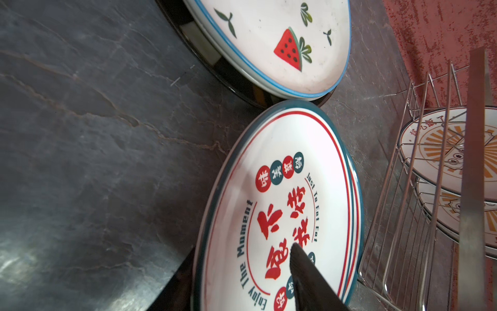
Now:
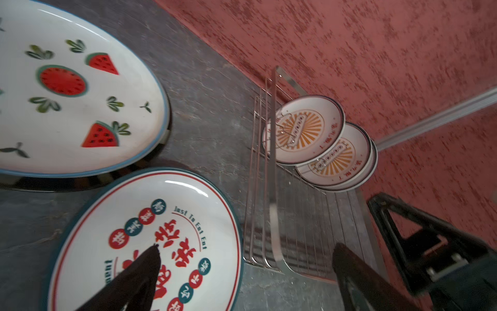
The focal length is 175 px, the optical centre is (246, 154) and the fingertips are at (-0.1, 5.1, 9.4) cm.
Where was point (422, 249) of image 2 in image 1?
out of view
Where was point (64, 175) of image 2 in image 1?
[257, 76]
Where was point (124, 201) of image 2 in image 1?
[280, 135]
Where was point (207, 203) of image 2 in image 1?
[331, 186]
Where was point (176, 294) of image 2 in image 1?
[285, 283]
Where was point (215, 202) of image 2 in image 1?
[339, 189]
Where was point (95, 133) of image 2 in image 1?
[286, 43]
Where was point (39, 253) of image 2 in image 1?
[200, 159]
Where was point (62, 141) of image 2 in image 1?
[261, 35]
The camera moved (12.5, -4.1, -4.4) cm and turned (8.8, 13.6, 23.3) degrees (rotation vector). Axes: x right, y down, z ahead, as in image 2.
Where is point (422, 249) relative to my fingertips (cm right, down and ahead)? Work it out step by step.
Match in image 1: out of view, so can't triangulate
Depth: about 16.2 cm
Right of the camera: about 16.4 cm
Down from the camera: about 8.2 cm
From the fingertips = (right, down, depth) - fingertips = (16.4, 8.2, 16.2) - (-0.1, 5.1, 9.4) = (16.5, 3.1, 6.8) cm
If I closed now, would that point be between the fingertips? no
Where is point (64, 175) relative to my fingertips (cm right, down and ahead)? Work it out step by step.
Match in image 1: (257, 76)
Lens distortion: small
With the camera's turn undone = (257, 76) rotated by (-8.8, -13.6, -23.3) degrees = (191, 114)
Parallax in x = 191 - 64 = 127 px
Pixels from centre = 191 - 246 = -55 px
Depth = (focal length * move right - pixels from centre * move ahead) / parallax = (175 * 12.5 - (-55) * (-4.4)) / 127 = (2187.5 - 242) / 127 = 1945.5 / 127 = 15.3 cm
Right of the camera: about -16.0 cm
Down from the camera: about 1.7 cm
From the fingertips = (right, down, depth) - fingertips = (-16.0, 1.7, 15.3) - (-0.1, 5.1, 9.4) = (-15.9, -3.4, 5.9) cm
If I closed now, would that point be between the fingertips? no
